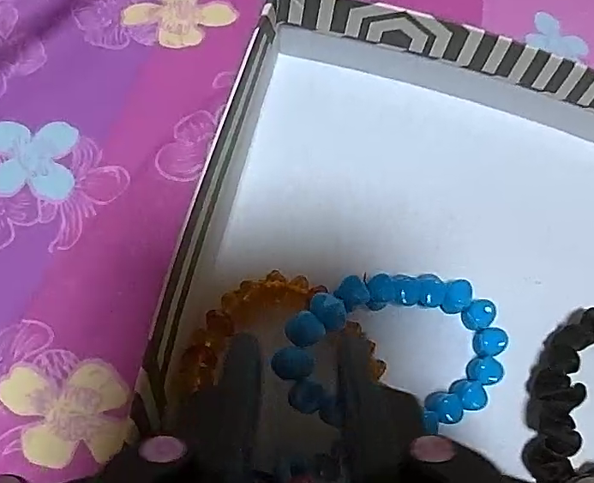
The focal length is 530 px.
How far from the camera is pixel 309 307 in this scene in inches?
5.99

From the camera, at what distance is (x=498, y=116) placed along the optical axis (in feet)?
0.626

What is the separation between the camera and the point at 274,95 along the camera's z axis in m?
0.185

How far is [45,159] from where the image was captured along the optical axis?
6.76 inches

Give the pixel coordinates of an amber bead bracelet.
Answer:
(233, 307)

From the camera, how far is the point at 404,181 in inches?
7.00

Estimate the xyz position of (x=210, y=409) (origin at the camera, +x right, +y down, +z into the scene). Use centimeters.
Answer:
(-1.6, 3.1, 9.1)

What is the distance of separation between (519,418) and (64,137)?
7.20 inches

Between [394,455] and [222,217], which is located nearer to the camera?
[394,455]

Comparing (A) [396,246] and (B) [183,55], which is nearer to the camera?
(A) [396,246]

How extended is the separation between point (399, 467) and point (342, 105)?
0.451 ft

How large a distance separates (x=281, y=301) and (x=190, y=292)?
0.030 m

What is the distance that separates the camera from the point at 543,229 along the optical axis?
0.580 ft

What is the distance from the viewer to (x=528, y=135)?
7.47 inches

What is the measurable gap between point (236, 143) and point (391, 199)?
0.056m

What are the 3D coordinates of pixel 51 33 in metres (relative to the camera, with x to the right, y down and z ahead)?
(-0.101, -0.084, 0.187)

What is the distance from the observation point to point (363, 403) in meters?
0.094

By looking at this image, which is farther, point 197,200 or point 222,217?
point 222,217

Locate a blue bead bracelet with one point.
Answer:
(473,324)
